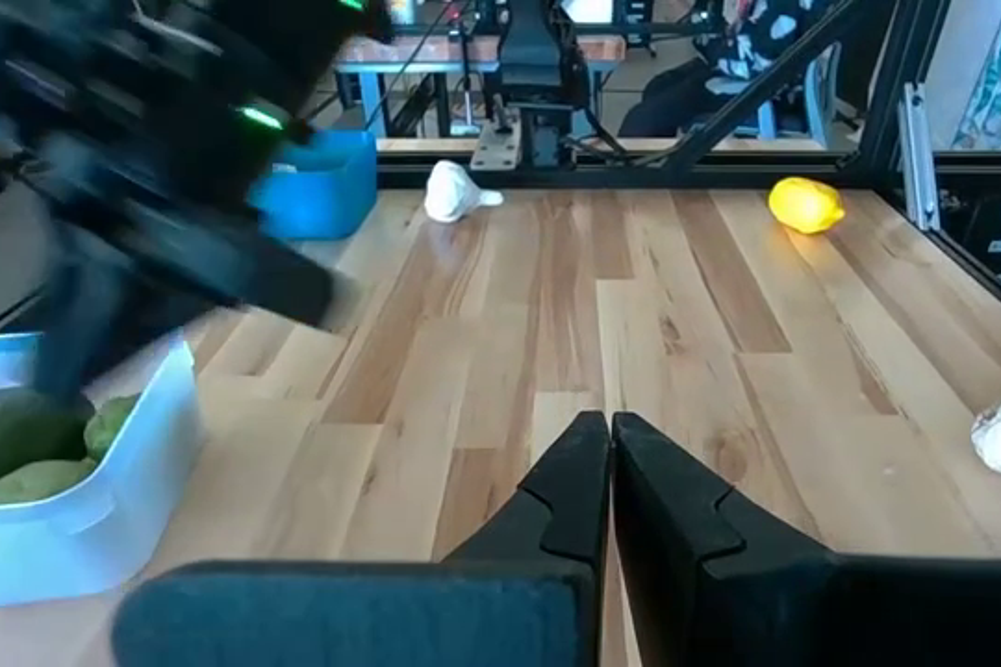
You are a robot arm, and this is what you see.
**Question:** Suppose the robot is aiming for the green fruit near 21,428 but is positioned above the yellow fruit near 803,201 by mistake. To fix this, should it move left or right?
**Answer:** left

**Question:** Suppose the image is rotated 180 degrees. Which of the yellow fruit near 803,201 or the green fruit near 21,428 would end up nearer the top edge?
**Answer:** the green fruit

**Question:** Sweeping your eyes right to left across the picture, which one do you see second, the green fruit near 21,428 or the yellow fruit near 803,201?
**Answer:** the green fruit

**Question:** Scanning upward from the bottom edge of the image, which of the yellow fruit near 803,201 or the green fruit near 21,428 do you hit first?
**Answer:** the green fruit

